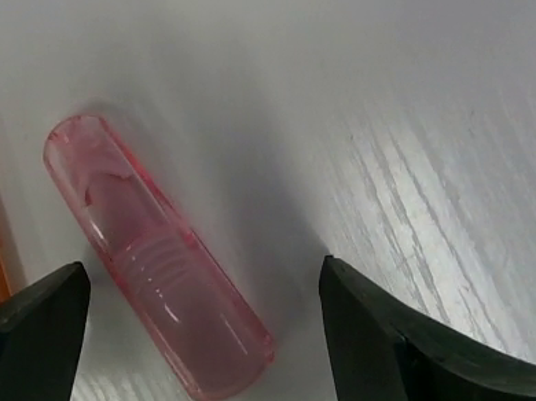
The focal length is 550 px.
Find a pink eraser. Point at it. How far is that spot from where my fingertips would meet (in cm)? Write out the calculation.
Where the fingertips would meet: pixel (203, 272), depth ≈ 14.9 cm
Pink eraser: pixel (217, 348), depth ≈ 14.2 cm
Forward = object depth - fingertip depth = 14.2 - 14.9 = -0.7 cm
Right of the fingertips ≈ 0.4 cm
Down from the fingertips ≈ 1.9 cm
Straight-line distance = √(forward² + right² + down²) = √((-0.7)² + 0.4² + 1.9²) = 2.1 cm
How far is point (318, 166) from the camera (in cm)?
14.5
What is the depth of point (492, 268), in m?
0.145
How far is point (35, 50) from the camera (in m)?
0.147
